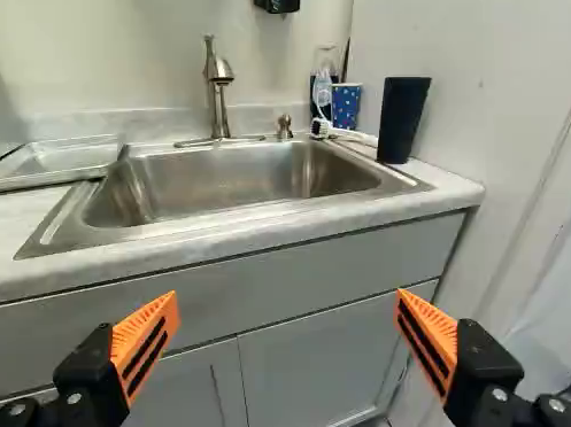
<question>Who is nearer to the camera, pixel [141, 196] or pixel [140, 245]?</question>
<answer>pixel [140, 245]</answer>
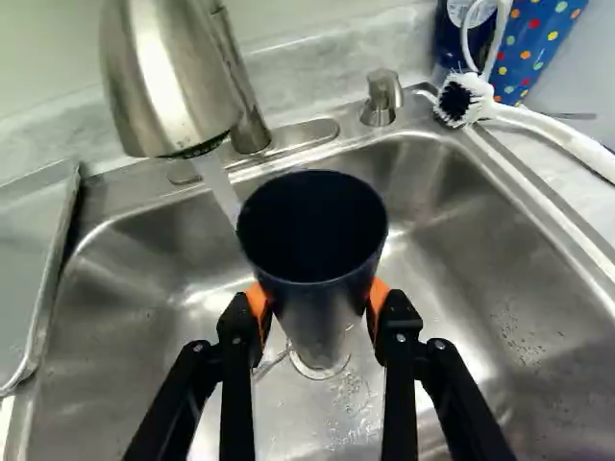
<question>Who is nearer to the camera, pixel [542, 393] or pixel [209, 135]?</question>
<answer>pixel [209, 135]</answer>
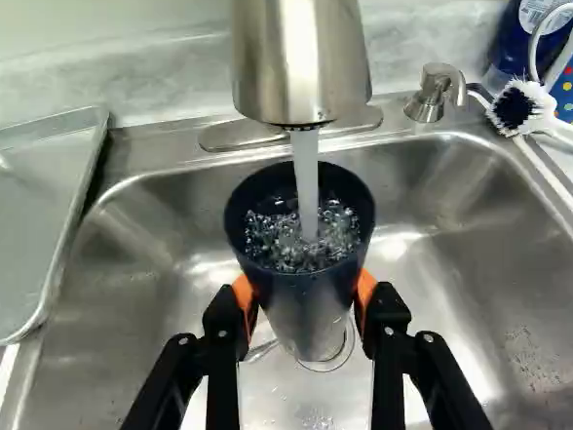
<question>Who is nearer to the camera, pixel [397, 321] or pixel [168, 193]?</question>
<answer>pixel [397, 321]</answer>
